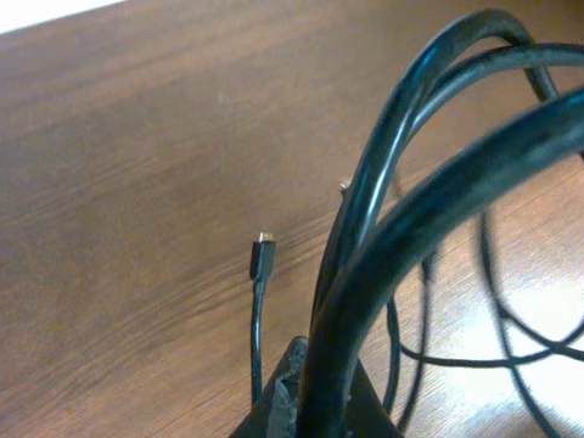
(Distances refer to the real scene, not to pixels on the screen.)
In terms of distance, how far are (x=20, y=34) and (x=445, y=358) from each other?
0.608m

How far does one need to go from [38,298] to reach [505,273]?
0.473 metres

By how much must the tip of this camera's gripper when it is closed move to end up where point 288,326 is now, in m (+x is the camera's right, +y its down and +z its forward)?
(-0.010, 0.071, 0.291)

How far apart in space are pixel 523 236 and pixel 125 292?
1.424ft

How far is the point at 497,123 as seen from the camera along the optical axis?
0.497m

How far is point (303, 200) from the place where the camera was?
0.438 metres

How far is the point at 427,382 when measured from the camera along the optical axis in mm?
373

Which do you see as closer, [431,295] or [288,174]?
[431,295]

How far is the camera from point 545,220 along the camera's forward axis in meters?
0.448

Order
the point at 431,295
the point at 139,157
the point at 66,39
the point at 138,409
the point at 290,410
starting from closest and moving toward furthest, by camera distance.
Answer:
the point at 290,410 < the point at 138,409 < the point at 431,295 < the point at 139,157 < the point at 66,39

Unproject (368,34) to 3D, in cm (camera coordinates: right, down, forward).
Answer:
(10.6, -25.6, 54.0)

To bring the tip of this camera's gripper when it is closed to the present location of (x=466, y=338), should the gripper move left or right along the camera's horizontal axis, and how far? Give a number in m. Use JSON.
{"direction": "right", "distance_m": 0.172}

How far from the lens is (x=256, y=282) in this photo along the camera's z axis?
0.395 metres

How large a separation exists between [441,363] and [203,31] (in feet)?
1.600

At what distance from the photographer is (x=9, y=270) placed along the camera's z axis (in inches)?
15.48

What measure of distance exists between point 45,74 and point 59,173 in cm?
13.3

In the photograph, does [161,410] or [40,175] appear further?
[40,175]

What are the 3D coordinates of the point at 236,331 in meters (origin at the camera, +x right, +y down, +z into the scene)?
(-0.052, 0.107, 0.382)

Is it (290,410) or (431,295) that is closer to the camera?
(290,410)

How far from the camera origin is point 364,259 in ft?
0.193

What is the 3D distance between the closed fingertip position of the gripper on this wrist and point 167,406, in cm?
31.4

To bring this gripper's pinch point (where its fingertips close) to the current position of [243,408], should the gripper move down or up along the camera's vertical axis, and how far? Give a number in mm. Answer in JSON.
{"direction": "down", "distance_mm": 136}

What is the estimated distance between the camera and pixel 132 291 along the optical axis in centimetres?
39.1

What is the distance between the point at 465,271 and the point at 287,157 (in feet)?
0.777

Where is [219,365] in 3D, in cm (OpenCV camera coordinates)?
(-6.6, 13.5, 37.0)

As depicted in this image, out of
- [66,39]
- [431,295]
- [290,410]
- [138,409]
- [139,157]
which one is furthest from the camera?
[66,39]

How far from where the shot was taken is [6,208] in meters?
0.416
